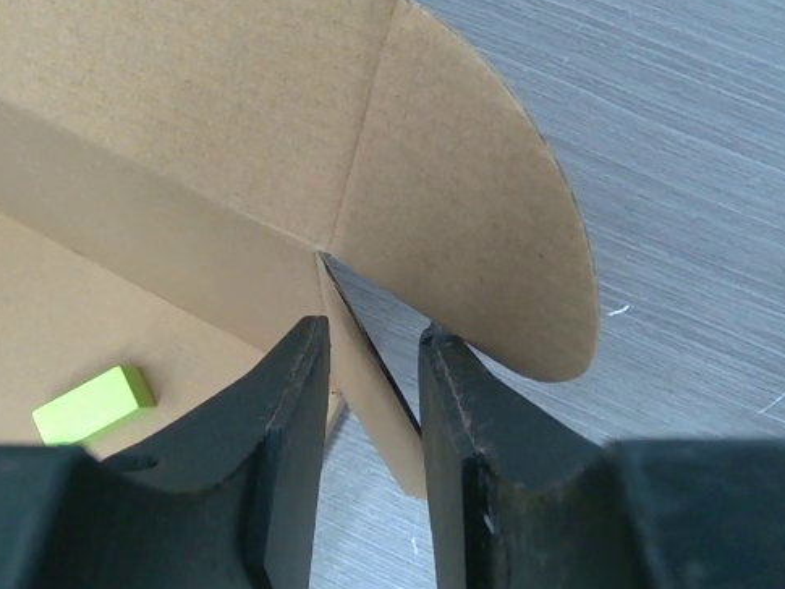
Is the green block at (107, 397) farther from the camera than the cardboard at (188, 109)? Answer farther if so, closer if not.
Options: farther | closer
farther
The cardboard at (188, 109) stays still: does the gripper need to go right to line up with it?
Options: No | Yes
No
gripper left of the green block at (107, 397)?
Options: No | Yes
No
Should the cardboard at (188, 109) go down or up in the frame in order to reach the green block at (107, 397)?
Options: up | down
down
